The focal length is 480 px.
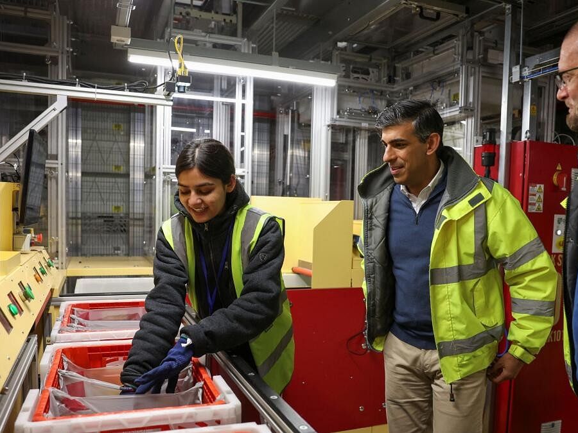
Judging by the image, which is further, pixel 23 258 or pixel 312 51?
pixel 312 51

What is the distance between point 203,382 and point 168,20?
4.08 m

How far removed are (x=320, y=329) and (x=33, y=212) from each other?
77.3 inches

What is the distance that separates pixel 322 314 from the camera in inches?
132

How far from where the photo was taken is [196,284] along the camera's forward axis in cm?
173

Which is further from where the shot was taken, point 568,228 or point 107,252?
point 107,252

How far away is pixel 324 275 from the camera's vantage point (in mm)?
3318

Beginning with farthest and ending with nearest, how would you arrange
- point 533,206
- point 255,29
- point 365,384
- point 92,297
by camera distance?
1. point 255,29
2. point 365,384
3. point 533,206
4. point 92,297

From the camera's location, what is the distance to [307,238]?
3667 millimetres

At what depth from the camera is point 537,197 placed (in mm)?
2877

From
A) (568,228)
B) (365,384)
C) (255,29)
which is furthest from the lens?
(255,29)

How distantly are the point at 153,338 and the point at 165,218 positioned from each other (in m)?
3.35

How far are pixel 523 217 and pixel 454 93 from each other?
2.93 m

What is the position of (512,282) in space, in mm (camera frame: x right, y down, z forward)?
(845, 250, 1780)

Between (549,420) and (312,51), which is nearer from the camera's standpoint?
(549,420)

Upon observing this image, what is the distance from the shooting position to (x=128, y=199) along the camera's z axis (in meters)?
5.77

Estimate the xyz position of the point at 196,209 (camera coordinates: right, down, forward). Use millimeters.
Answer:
(-298, -23, 1543)

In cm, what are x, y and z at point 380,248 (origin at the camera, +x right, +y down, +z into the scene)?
(38, 13, 198)

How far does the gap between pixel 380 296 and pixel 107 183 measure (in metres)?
4.64

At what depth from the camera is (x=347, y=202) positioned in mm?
3259

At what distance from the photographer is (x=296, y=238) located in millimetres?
3916

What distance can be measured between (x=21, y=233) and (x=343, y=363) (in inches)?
87.7

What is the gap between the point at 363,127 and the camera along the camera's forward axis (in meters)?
5.12
